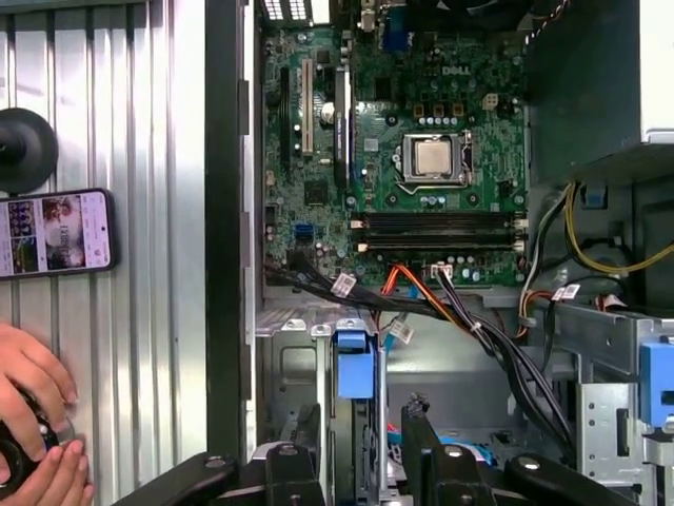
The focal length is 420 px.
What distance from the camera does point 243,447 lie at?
0.235 m

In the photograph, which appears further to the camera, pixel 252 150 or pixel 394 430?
pixel 394 430

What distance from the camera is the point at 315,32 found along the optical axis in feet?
1.285

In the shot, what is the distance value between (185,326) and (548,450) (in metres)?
0.349

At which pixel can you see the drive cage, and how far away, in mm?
[290,359], 402 mm

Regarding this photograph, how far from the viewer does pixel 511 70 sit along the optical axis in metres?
0.389

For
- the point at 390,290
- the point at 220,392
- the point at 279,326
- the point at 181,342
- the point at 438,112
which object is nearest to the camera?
the point at 220,392

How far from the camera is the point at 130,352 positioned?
408 mm

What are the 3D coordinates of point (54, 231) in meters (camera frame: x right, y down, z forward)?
(-0.272, -0.025, 0.396)

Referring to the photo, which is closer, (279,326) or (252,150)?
(252,150)

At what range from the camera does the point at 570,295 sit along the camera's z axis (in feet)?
1.019

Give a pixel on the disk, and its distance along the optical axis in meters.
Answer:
(354,364), 0.248 meters

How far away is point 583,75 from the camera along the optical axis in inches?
12.02

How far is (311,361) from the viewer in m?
0.402

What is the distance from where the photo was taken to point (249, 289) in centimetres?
23.9

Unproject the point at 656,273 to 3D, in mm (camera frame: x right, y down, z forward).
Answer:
(284, 14, 366)

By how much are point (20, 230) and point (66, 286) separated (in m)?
0.067

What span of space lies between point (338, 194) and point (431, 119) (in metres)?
0.109

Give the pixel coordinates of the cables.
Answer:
(443, 306)

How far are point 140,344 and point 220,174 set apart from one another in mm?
254
